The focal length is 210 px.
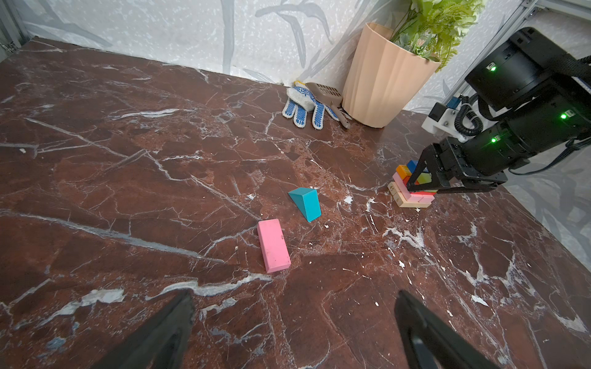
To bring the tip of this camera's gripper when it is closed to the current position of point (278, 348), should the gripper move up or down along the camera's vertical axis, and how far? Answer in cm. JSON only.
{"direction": "down", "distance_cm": 10.6}

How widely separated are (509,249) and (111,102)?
31.45 inches

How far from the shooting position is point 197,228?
262 millimetres

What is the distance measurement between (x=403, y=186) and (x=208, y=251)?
35.9cm

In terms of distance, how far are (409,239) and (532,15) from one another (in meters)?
0.777

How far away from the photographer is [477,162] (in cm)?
29.6

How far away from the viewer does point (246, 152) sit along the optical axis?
37.2cm

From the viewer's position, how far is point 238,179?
0.329m

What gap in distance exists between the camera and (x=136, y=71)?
42.3cm

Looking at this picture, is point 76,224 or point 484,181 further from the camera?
point 484,181

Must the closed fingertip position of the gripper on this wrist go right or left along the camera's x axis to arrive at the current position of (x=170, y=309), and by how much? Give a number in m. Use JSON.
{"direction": "left", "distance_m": 0.047}

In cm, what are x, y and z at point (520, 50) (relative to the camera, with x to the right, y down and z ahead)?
(25.4, -14.0, 23.3)

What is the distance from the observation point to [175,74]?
456 millimetres

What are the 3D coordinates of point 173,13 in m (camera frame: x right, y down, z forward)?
(-0.263, -0.345, 0.451)

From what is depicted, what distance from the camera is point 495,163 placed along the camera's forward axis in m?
0.281

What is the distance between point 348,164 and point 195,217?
309 millimetres

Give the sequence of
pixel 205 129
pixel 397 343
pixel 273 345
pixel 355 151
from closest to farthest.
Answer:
1. pixel 273 345
2. pixel 397 343
3. pixel 205 129
4. pixel 355 151

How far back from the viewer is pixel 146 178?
0.283 meters

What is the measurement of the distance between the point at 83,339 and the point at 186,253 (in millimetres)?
96

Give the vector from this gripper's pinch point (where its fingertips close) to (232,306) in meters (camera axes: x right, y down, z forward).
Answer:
(-0.065, 0.073, 0.128)

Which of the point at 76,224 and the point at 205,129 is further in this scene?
the point at 205,129

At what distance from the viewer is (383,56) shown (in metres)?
0.451

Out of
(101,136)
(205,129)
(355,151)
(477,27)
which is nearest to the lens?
(101,136)

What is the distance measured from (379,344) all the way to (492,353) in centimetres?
17.2

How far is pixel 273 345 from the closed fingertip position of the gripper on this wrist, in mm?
158

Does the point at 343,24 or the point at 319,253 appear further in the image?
the point at 343,24

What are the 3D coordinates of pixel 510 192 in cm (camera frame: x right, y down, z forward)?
(63.3, 2.5, 60.9)
